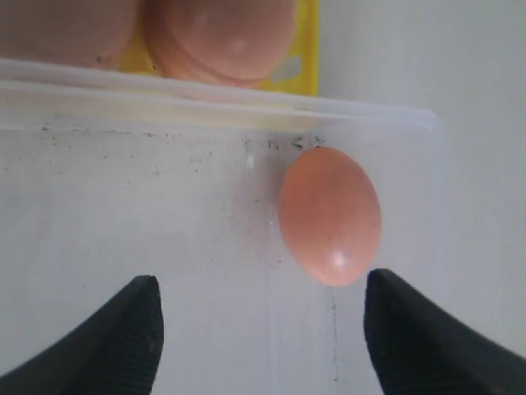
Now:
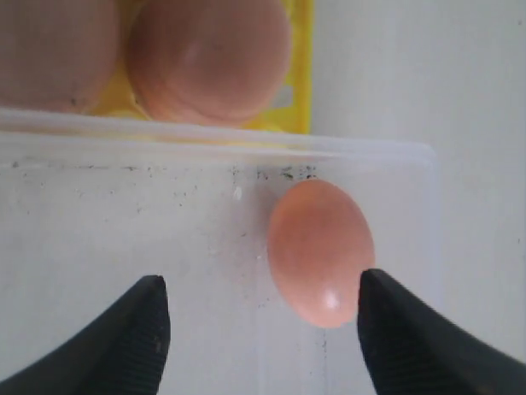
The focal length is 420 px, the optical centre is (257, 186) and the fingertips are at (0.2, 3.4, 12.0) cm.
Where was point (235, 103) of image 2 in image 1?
[245, 64]
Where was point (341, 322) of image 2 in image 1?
[349, 280]
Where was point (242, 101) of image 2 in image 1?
[252, 63]
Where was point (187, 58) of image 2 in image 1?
[199, 21]
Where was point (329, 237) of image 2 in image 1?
[336, 199]
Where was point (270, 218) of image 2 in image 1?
[280, 183]
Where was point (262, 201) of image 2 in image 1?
[273, 169]
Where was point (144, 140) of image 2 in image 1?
[158, 98]
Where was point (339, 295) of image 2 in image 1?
[346, 254]
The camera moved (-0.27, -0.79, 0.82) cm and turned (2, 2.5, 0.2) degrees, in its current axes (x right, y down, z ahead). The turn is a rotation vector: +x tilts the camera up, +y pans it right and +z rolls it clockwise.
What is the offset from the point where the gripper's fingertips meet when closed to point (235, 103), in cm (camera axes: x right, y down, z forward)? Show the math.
Match in image 1: (245, 64)
Lens distortion: small
With the camera's turn undone = (245, 64) rotated by (-2, -2.5, -0.2) degrees = (226, 80)
Shift in y = 80 - 103 = -23 px
Pixels from centre = 80 - 186 = -106 px
Depth = (focal length · move down - pixels from centre · move ahead) / shift = (420 · (-0.79) - (-106) · 0.82) / (-23) = (-331.8 - (-86.92)) / (-23) = -244.88 / (-23) = 10.6 cm
Right of the camera = (x - centre x) · depth / focal length = (235 - 257) · 10.6 / 420 = -0.6 cm
Down from the camera = (y - centre y) · depth / focal length = (103 - 186) · 10.6 / 420 = -2.1 cm
From the fingertips = (right, down, depth) - fingertips = (-0.6, -2.1, 10.6) - (0.2, 3.4, 12.0) = (-0.8, -5.5, -1.4) cm
Between the fingers? no
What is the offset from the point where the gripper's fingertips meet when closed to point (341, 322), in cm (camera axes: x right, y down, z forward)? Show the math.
Match in image 1: (349, 280)
Lens distortion: small
With the camera's turn undone = (349, 280) rotated by (-2, -2.5, -0.2) degrees = (331, 294)
Shift in y = 294 - 322 = -28 px
Pixels from centre = 294 - 186 = 108 px
Depth = (focal length · move down - pixels from centre · move ahead) / shift = (420 · (-0.79) - 108 · 0.82) / (-28) = (-331.8 - 88.56) / (-28) = -420.36 / (-28) = 15.0 cm
Right of the camera = (x - centre x) · depth / focal length = (341 - 257) · 15.0 / 420 = 3.0 cm
Down from the camera = (y - centre y) · depth / focal length = (322 - 186) · 15.0 / 420 = 4.9 cm
From the fingertips = (right, down, depth) - fingertips = (3.0, 4.9, 15.0) - (0.2, 3.4, 12.0) = (2.8, 1.5, 3.0) cm
Between the fingers? no
